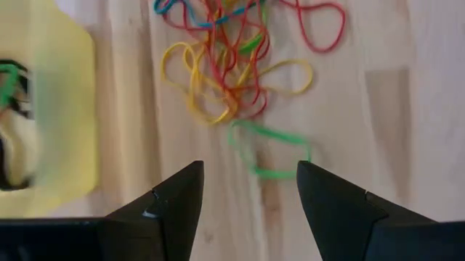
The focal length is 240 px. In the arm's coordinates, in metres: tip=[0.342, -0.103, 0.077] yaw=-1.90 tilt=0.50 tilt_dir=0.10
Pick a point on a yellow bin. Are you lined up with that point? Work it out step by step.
Yellow bin: at (52, 140)
Where the gripper would land: (270, 165)
Error right in the image ≈ -0.170 m
Error up in the image ≈ 0.021 m
Image right, in the arm's axes = (cos(yaw), sin(yaw)) = (cos(-1.90), sin(-1.90)) = (-0.323, -0.946)
Image up, in the arm's axes = (-sin(yaw), cos(yaw)) = (0.946, -0.323)
Move = error right * image right + error up * image up = -0.170 * (-0.323, -0.946) + 0.021 * (0.946, -0.323) = (0.075, 0.154) m
New position = tip + move = (0.342, -0.103) + (0.075, 0.154) = (0.417, 0.051) m
Distance to move = sqrt(0.075^2 + 0.154^2) = 0.171 m
Lined up (within 0.02 m)? 0.171 >= 0.02, so no
